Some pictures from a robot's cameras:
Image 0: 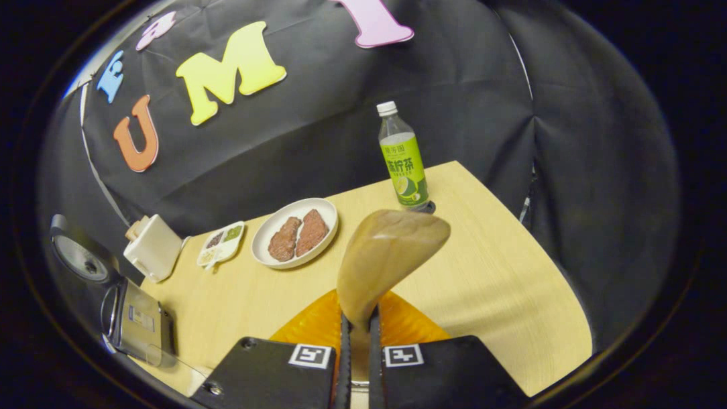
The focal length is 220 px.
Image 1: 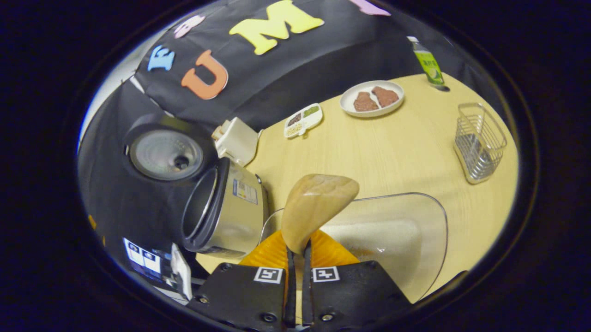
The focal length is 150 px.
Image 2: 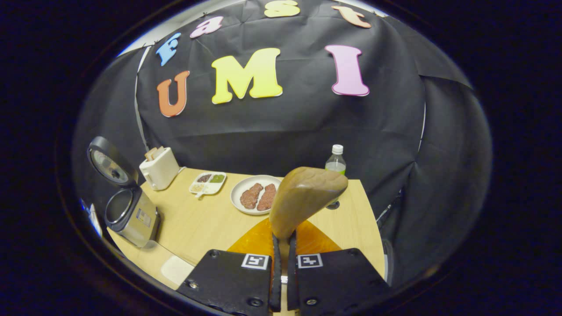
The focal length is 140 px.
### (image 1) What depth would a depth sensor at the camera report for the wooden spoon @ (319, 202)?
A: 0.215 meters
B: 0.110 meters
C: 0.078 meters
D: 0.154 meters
C

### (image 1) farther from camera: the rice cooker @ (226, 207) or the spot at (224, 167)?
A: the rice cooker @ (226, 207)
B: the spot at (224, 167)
B

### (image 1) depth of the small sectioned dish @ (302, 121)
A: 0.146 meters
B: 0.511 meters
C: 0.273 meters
B

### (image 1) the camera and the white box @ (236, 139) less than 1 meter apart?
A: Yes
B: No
A

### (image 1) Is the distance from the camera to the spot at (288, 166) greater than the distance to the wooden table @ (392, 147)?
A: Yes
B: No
A

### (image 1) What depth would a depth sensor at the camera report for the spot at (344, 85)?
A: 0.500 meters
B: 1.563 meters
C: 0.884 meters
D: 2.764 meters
A

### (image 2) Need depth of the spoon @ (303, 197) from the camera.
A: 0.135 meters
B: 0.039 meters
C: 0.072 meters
C

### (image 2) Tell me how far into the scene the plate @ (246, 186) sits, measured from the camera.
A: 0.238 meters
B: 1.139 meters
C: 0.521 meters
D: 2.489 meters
C

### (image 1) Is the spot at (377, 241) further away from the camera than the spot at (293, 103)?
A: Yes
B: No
B

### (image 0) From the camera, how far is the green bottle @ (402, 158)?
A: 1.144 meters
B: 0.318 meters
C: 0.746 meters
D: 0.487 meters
B

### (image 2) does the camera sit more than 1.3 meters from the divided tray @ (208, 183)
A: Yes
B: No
B

